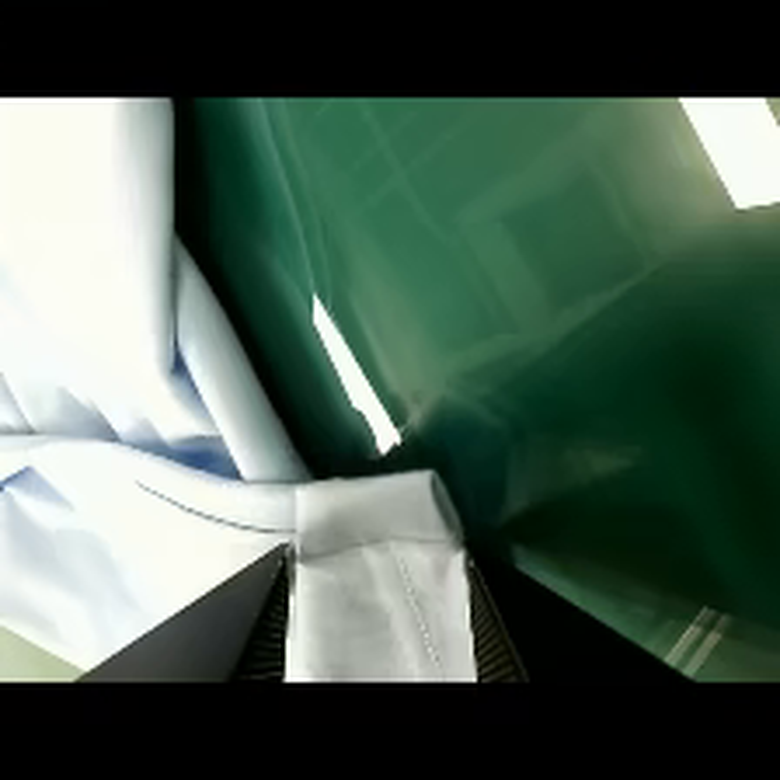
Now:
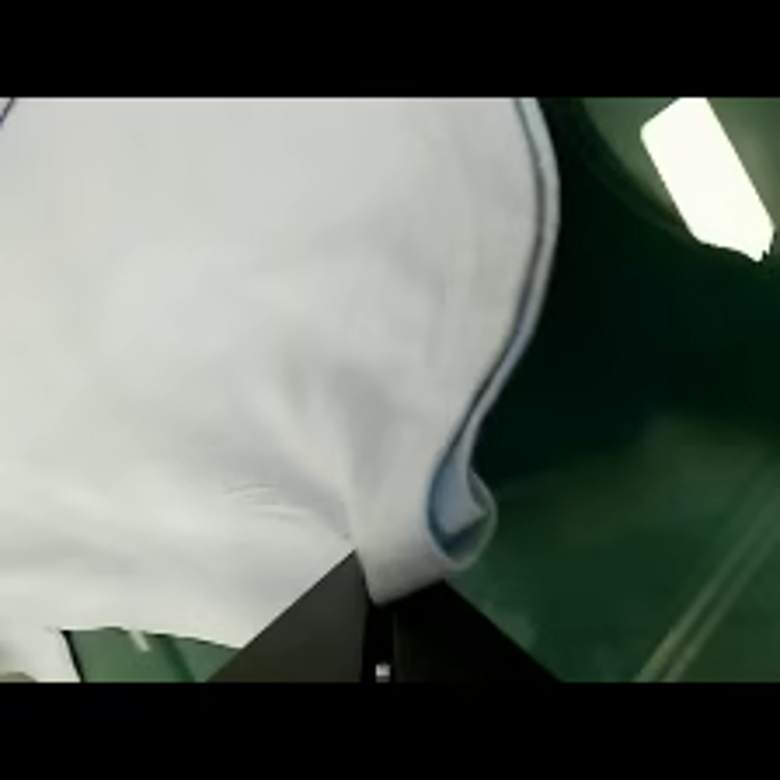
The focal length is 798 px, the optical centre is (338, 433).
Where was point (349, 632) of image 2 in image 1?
on the gripper
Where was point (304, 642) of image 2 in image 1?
on the gripper
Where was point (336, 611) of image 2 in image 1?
on the gripper
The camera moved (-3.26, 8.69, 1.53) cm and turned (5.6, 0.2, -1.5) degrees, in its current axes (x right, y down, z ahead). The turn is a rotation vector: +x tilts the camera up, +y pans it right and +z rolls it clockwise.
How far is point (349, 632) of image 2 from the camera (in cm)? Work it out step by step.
Match in image 1: it moves with the camera, so can't triangulate
Depth by eye ≈ 12.3 cm
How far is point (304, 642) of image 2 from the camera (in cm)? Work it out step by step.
Match in image 1: it moves with the camera, so can't triangulate
Depth by eye ≈ 11.8 cm
